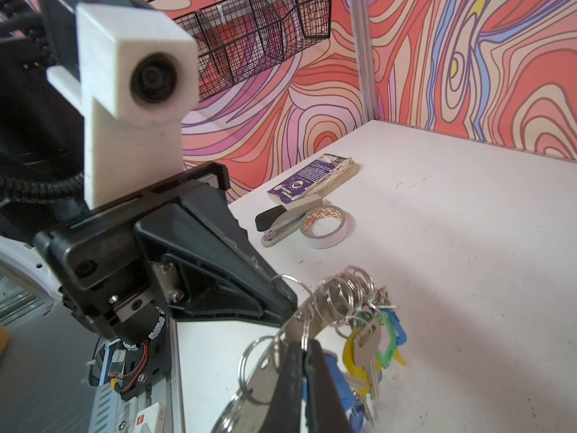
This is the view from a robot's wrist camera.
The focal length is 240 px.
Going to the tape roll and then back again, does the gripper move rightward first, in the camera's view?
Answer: Yes
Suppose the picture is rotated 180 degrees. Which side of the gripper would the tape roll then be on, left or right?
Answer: Left
